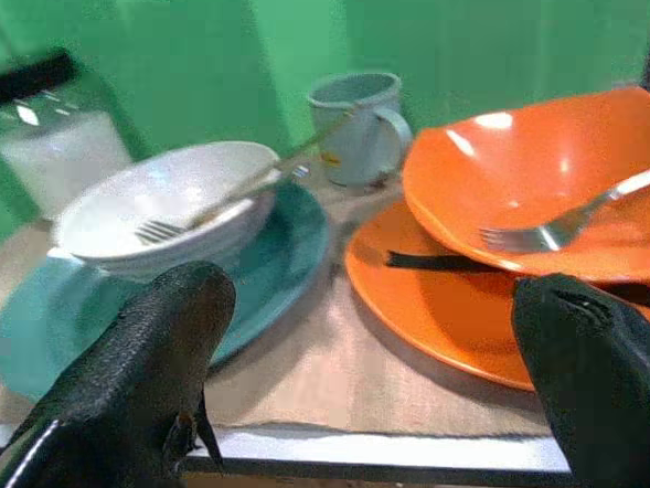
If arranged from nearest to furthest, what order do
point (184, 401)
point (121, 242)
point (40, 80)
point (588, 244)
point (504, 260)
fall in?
point (184, 401) → point (504, 260) → point (588, 244) → point (121, 242) → point (40, 80)

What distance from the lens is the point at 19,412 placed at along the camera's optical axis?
25.8cm

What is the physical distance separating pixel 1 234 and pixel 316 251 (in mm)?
354

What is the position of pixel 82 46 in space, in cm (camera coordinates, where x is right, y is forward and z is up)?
(-24.0, 44.7, 19.5)

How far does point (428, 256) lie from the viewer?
0.900 feet

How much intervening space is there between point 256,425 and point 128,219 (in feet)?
0.626

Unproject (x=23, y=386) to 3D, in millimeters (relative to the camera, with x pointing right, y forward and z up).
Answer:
(-167, 248, -79)

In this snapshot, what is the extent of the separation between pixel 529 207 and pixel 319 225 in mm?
141

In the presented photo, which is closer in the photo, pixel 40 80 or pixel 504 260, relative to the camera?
pixel 504 260

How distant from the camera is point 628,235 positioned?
251mm

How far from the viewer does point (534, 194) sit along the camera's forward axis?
0.300 meters

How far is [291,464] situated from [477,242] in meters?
0.155

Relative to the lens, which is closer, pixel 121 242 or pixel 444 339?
pixel 444 339

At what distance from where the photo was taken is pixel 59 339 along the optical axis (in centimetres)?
28.6

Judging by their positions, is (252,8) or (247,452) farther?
(252,8)

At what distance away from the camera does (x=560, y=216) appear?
27.6cm

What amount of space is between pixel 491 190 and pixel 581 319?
24.1 cm

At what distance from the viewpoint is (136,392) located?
0.202 feet

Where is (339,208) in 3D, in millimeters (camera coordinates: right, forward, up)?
(11, 358, 28)

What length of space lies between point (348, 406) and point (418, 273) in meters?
0.090

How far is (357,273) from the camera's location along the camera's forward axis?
0.269m

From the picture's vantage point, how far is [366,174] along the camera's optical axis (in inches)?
14.51

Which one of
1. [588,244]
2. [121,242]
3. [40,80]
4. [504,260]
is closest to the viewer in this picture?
[504,260]
